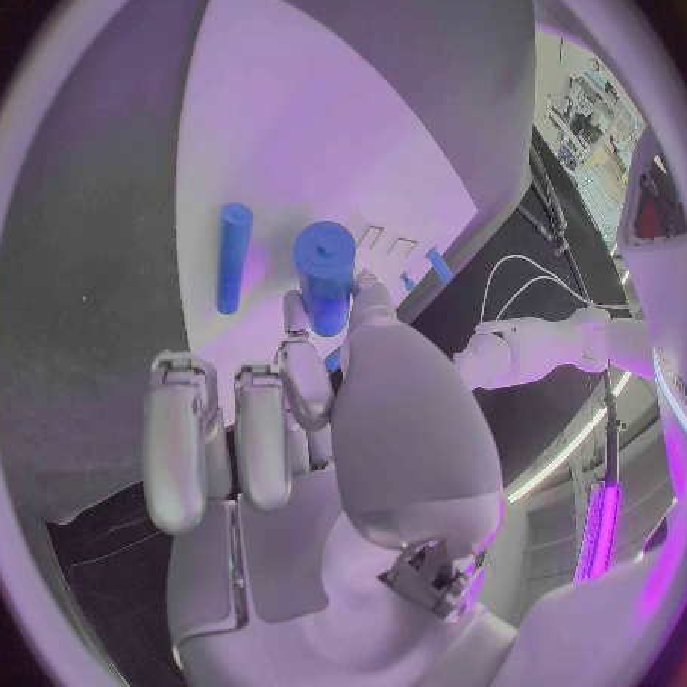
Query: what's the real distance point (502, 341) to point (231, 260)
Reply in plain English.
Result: Going straight from point (502, 341) to point (231, 260) covers 421 millimetres.
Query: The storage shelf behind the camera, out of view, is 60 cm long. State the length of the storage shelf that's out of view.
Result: The storage shelf is 60 cm long.
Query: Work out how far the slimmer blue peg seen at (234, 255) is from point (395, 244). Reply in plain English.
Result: The actual distance between the slimmer blue peg seen at (234, 255) and point (395, 244) is close to 133 millimetres.
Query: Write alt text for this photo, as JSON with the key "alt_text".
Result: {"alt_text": "Wrist view of a pale robotic hand holding a blue cylinder over a white surface with other blue pieces on it"}
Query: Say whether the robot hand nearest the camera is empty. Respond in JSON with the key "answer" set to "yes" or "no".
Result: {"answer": "no"}
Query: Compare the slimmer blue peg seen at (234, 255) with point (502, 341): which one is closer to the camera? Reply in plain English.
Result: The slimmer blue peg seen at (234, 255) and point (502, 341) differ in depth, and the closer of them is the slimmer blue peg seen at (234, 255).
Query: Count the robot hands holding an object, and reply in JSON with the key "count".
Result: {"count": 1}
